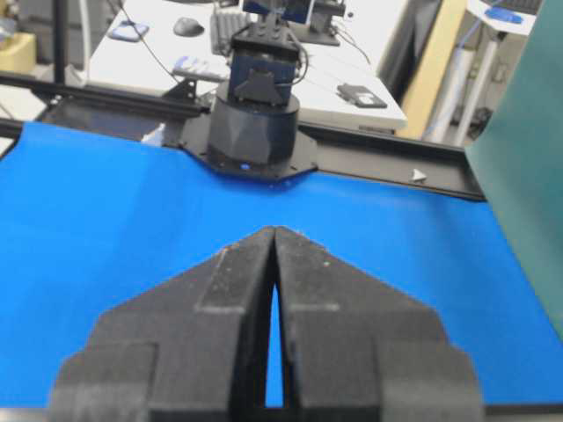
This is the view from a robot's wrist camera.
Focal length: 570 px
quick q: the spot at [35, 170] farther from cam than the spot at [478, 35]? No
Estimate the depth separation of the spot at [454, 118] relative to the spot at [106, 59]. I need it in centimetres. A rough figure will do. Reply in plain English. How much farther the spot at [454, 118] is than the spot at [106, 59] from the camera: 159 centimetres.
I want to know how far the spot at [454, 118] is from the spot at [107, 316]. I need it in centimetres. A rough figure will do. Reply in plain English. The spot at [107, 316] lies at a distance from the spot at [454, 118] of about 282 centimetres.
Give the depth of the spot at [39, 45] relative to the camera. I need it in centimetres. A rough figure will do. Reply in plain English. Relative to the camera, the spot at [39, 45] sits at a depth of 285 centimetres.
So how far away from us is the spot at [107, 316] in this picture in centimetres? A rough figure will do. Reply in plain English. From where the picture was taken, the spot at [107, 316] is about 9 centimetres away.
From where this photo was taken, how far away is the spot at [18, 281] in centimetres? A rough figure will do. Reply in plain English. In this image, the depth of the spot at [18, 281] is roughly 54 centimetres.
